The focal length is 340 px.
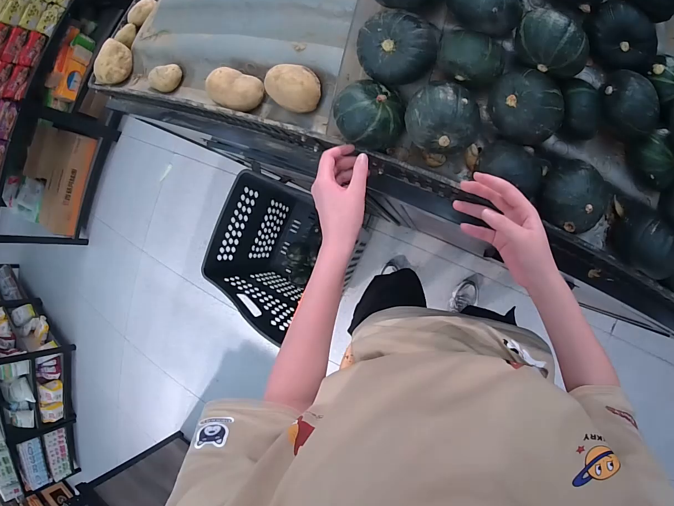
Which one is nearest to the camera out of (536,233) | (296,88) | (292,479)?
(292,479)

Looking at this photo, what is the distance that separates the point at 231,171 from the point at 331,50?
1.408 metres

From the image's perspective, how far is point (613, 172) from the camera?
34.7 centimetres

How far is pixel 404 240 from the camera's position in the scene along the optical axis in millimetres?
1411

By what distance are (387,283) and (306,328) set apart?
1.603ft

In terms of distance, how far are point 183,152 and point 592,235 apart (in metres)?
1.992

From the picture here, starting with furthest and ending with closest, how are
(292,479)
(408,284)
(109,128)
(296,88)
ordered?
1. (109,128)
2. (408,284)
3. (296,88)
4. (292,479)

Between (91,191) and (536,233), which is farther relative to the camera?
(91,191)

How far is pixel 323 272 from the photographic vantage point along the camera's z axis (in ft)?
1.268

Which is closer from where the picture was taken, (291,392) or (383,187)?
(291,392)

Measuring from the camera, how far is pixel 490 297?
1281mm

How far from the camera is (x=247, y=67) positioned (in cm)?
53.0

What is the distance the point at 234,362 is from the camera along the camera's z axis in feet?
5.467

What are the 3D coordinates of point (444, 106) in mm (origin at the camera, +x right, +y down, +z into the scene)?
(119, -165, 345)

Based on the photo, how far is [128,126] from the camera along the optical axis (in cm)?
206.7

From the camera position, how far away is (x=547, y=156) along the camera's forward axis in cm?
38.8

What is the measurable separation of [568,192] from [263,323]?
801mm

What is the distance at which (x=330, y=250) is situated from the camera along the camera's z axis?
38.5 centimetres

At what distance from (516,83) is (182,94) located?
61.6 centimetres

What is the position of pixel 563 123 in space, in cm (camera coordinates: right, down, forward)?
(26.6, -15.7, 31.7)

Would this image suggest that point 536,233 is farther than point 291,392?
No

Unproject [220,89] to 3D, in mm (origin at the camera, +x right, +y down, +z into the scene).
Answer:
(-197, -272, 500)

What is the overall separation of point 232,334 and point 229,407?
4.604 feet
